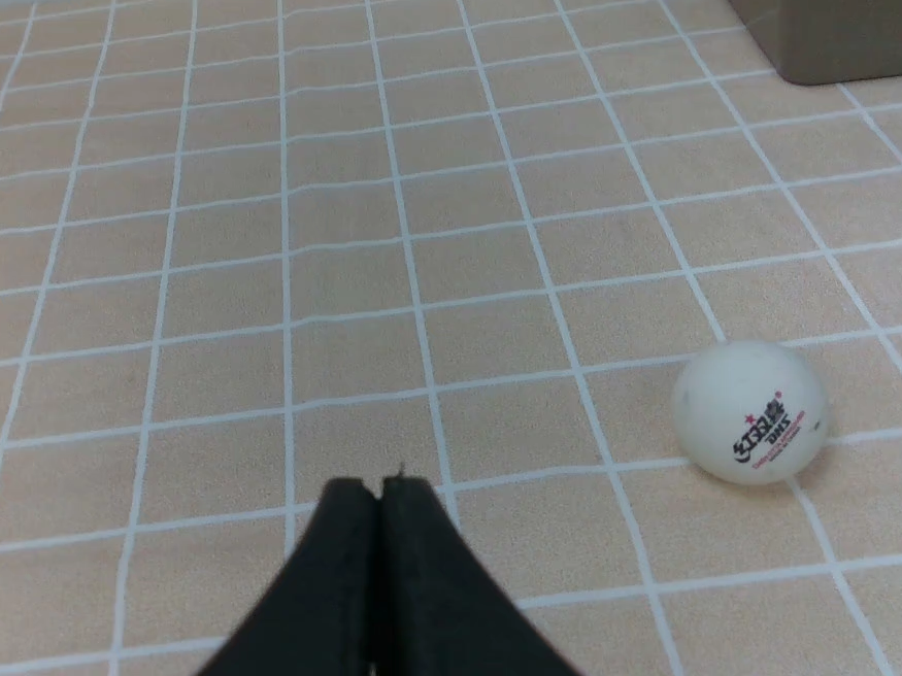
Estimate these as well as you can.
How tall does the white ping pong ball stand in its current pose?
It stands 0.038 meters high.
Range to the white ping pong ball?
It's about 0.241 meters away.
